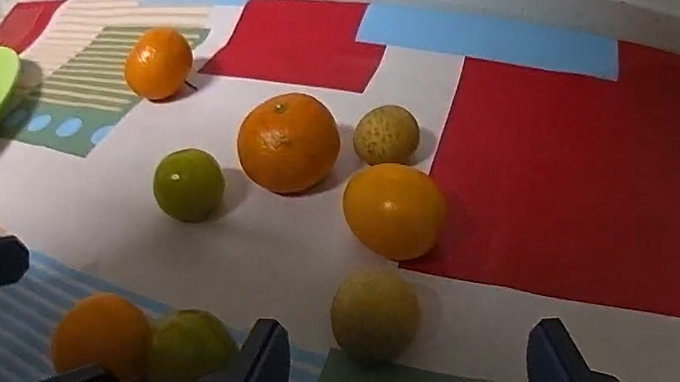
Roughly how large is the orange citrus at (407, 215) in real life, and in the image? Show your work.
Real size ~ 3.6 cm
Endpoints: (344, 191), (441, 229)
Size in pixels = sqrt((441 - 344)**2 + (229 - 191)**2) = 104 px
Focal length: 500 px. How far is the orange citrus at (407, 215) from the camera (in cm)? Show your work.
Distance from the camera = focal length * real size / size in pixels = 500 * 3.6 / 104 = 17.3 cm
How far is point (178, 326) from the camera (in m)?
0.13
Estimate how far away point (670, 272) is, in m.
0.18
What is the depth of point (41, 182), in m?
0.20
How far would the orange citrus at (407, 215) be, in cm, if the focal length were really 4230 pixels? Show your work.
Distance from the camera = focal length * real size / size in pixels = 4230 * 3.6 / 104 = 146.4 cm
